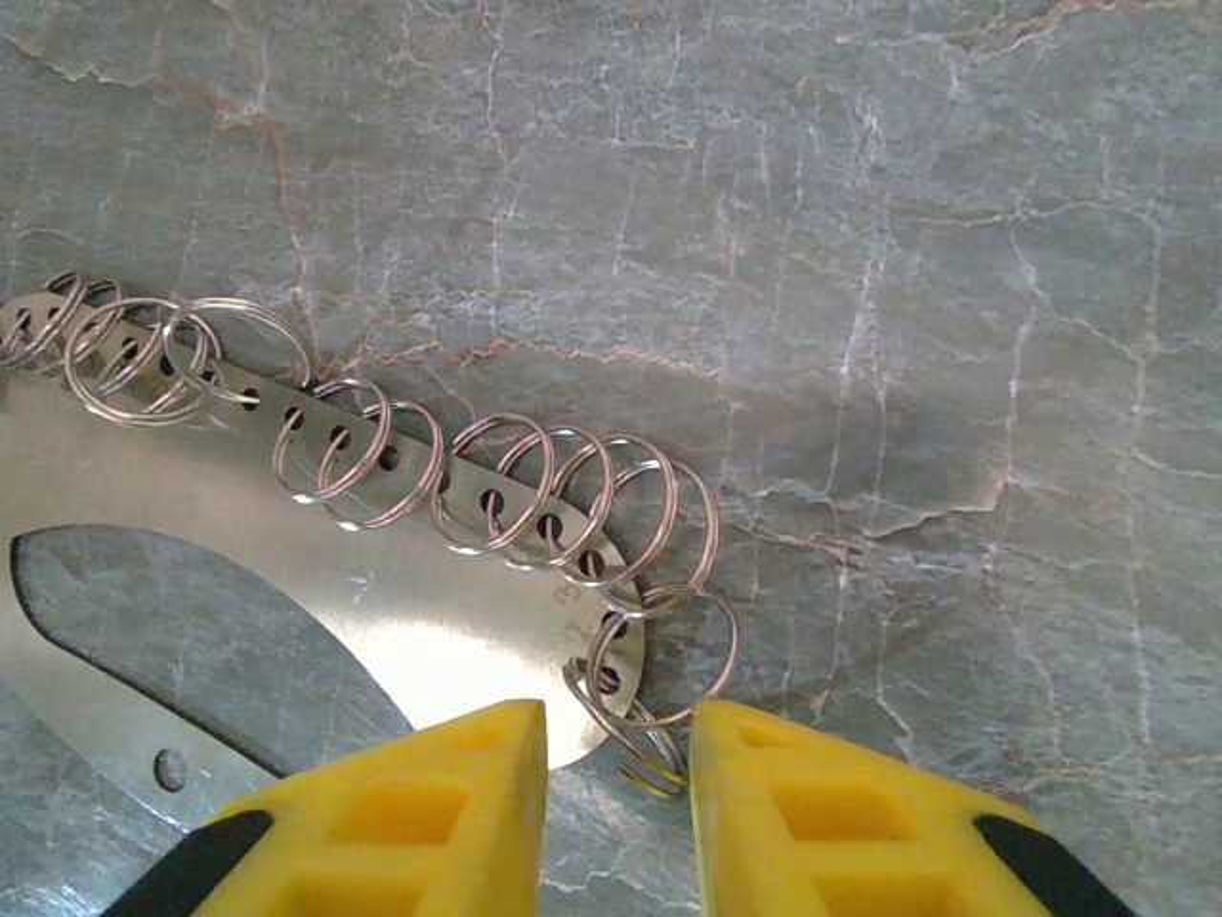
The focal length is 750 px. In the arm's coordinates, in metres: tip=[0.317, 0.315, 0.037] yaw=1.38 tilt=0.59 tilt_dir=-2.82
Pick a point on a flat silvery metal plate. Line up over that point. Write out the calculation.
Flat silvery metal plate: pixel (230, 554)
Where the gripper would land: (658, 696)
Offset right in the picture: about -0.078 m
Offset up in the picture: about 0.019 m
Picture right, in the arm's axes = (cos(yaw), sin(yaw)) = (cos(1.38), sin(1.38)) = (0.190, 0.982)
Picture up, in the arm's axes = (-sin(yaw), cos(yaw)) = (-0.982, 0.190)
Move = offset right * picture right + offset up * picture up = -0.078 * (0.190, 0.982) + 0.019 * (-0.982, 0.190) = (-0.033, -0.073) m
Target = tip + move = (0.317, 0.315) + (-0.033, -0.073) = (0.284, 0.242) m
Length of the move = sqrt((-0.033)^2 + (-0.073)^2) = 0.080 m
Lined up before the move (within 0.02 m)? 0.080 >= 0.02, so no
